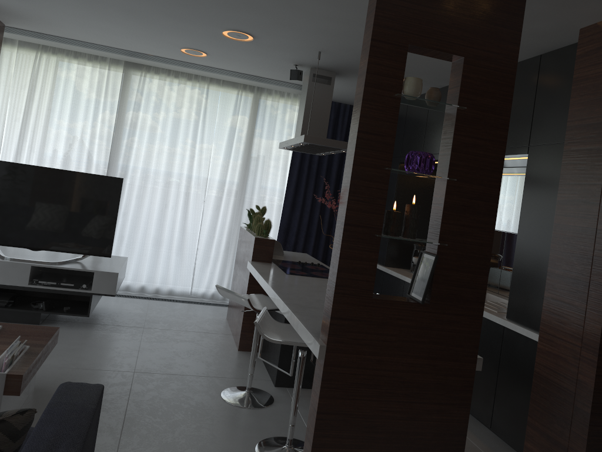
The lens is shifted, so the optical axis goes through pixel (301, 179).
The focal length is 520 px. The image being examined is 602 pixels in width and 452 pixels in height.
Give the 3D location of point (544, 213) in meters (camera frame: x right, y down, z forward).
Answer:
(1.52, 0.21, 3.24)

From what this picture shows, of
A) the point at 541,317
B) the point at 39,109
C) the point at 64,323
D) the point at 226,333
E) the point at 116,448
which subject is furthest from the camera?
the point at 39,109

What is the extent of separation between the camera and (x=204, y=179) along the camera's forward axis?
6027 mm

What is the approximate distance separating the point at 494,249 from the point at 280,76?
2.70m

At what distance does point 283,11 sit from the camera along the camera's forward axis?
3.42m

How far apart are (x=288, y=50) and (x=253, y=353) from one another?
7.93ft

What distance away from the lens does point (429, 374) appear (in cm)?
231

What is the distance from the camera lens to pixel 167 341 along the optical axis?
14.2 feet

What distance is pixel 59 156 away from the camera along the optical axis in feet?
18.8

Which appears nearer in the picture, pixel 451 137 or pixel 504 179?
pixel 451 137

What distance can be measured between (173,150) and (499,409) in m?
4.15

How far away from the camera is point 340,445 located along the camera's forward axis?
2.22 meters

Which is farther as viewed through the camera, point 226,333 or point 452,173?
point 226,333

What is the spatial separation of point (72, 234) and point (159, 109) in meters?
1.93

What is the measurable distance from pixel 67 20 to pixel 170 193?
2212mm

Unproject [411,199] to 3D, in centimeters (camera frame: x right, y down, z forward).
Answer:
(50, 9, 234)

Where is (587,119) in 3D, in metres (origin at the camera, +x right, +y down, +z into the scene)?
(1.56, -0.33, 2.82)

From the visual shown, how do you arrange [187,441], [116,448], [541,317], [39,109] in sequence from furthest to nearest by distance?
1. [39,109]
2. [541,317]
3. [187,441]
4. [116,448]

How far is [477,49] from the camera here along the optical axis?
2360 mm

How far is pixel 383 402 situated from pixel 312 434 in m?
0.33

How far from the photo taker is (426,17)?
7.55 ft

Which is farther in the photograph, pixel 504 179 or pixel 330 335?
pixel 504 179

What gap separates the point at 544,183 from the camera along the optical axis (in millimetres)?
3276
